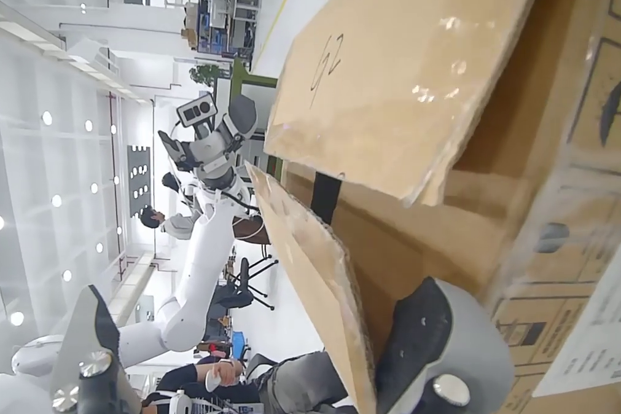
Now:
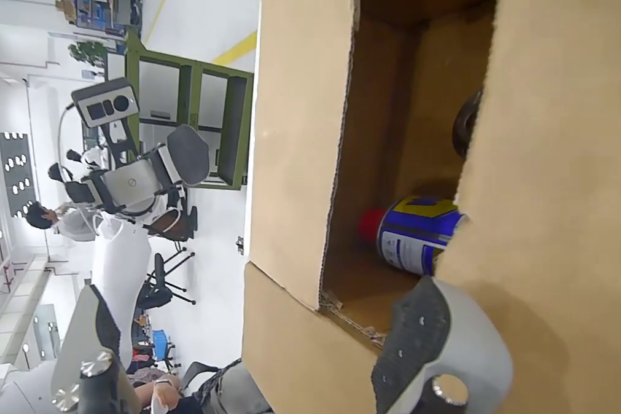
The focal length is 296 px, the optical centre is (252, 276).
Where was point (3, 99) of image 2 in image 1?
[133, 117]
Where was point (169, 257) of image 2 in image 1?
[255, 262]
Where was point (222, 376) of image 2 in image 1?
[278, 367]
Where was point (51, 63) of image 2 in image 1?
[174, 85]
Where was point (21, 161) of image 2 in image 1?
[143, 170]
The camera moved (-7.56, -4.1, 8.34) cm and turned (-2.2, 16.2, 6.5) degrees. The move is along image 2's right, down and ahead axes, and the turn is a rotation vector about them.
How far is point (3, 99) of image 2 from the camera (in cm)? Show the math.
In image 1: (133, 117)
Lens distortion: too large to triangulate
Depth by eye: about 504.3 cm
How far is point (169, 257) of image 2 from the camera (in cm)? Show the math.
In image 1: (255, 262)
Lens distortion: small
With the camera's turn undone = (255, 262) rotated by (2.2, -16.2, -6.5) degrees = (167, 254)
Shift in y = 254 - 257 = -3 px, too small to triangulate
Depth by eye: about 374.3 cm
